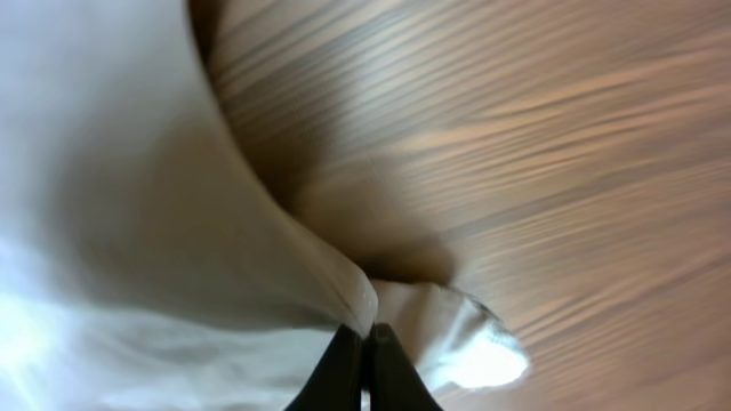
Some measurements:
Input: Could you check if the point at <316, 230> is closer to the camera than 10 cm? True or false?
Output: false
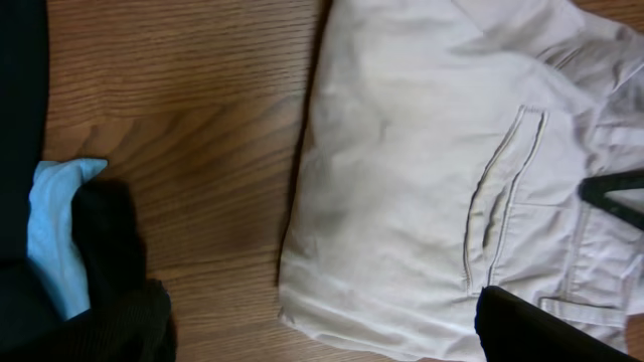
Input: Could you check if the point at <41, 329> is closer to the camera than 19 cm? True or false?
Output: false
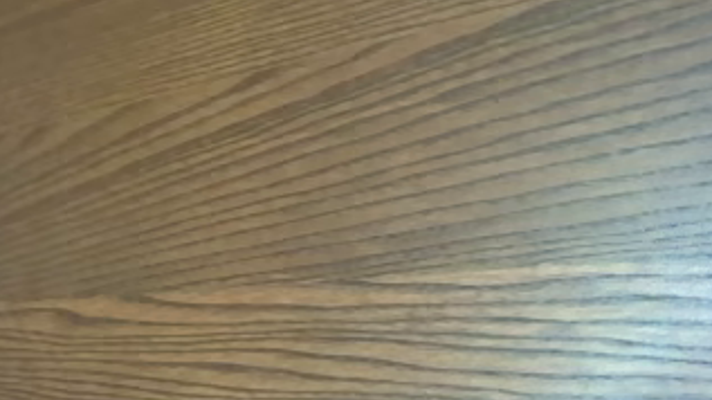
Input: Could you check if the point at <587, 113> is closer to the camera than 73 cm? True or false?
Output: true
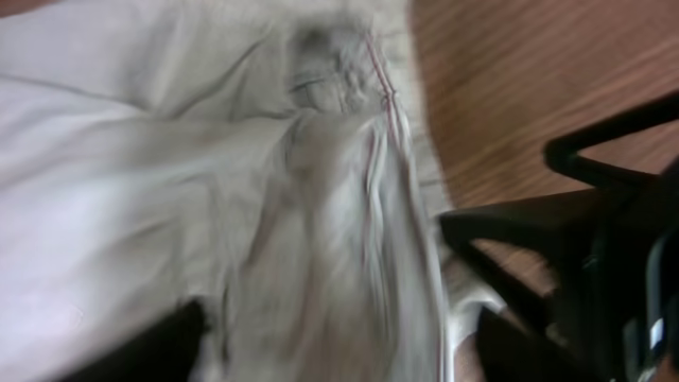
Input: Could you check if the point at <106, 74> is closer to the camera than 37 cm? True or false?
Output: true
